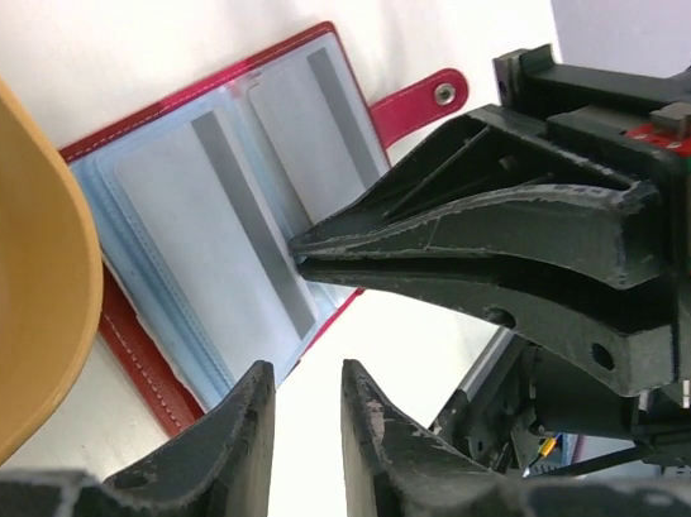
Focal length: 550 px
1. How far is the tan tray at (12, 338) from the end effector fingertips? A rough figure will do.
Straight-line range from the fingertips to the tan tray: 73 mm.
